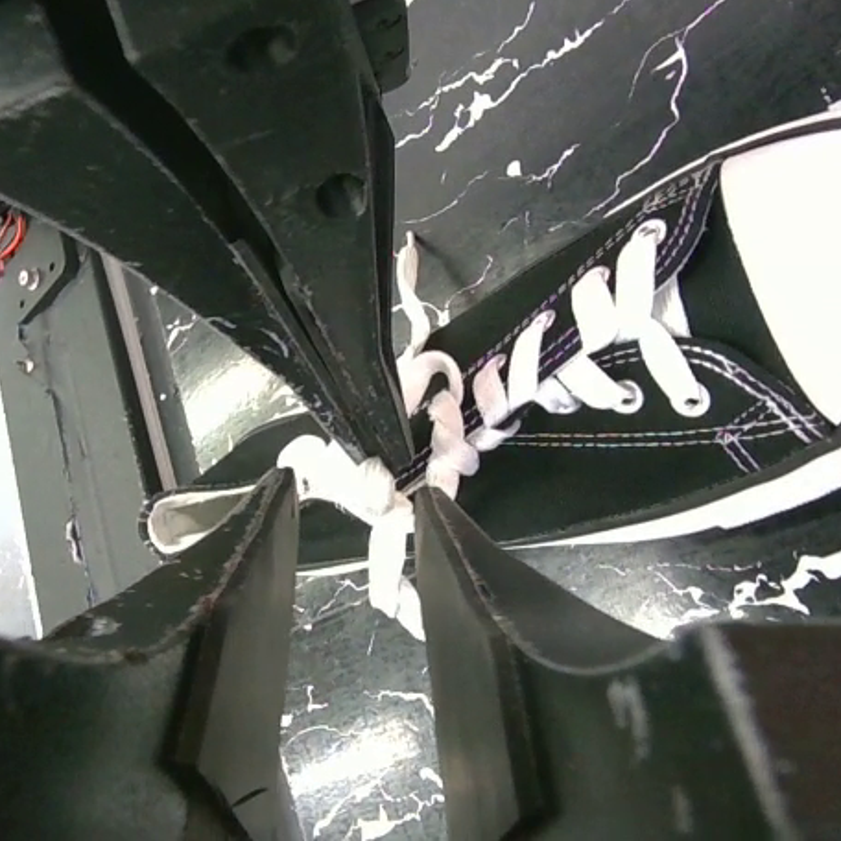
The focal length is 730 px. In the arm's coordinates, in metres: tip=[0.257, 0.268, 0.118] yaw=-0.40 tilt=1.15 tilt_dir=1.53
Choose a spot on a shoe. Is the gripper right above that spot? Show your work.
Shoe: at (722, 356)
Where the gripper would land: (517, 505)
Error right in the picture ≈ 0.060 m
Error up in the picture ≈ 0.033 m
Picture right, in the arm's axes = (cos(yaw), sin(yaw)) = (cos(-0.40), sin(-0.40)) = (0.921, -0.389)
Picture up, in the arm's axes = (-sin(yaw), cos(yaw)) = (0.389, 0.921)
Move = error right × picture right + error up × picture up = 0.060 × (0.921, -0.389) + 0.033 × (0.389, 0.921) = (0.068, 0.007) m
Goal = tip + move = (0.257, 0.268) + (0.068, 0.007) = (0.325, 0.275) m
Length of the move = √(0.068² + 0.007²) = 0.068 m
Lined up (within 0.02 m)? 0.068 ≥ 0.02, so no
